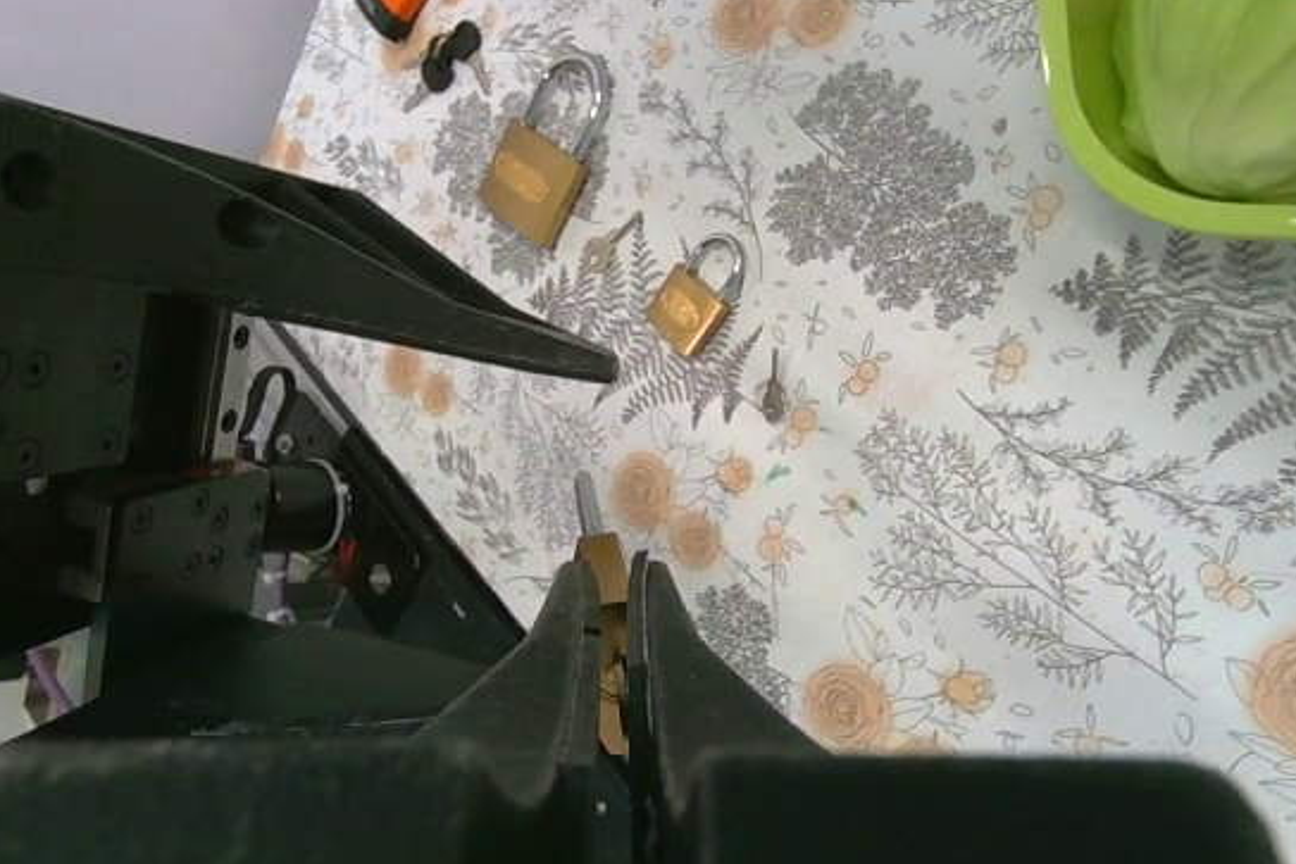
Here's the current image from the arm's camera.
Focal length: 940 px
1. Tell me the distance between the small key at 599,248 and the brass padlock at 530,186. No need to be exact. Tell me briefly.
Between the small key at 599,248 and the brass padlock at 530,186, the distance is 56 mm.
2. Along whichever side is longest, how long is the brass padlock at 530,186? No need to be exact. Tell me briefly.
The object referred to as the brass padlock at 530,186 is roughly 102 mm long.
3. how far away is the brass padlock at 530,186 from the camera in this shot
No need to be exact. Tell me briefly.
In camera coordinates, the brass padlock at 530,186 has a depth of 517 mm.
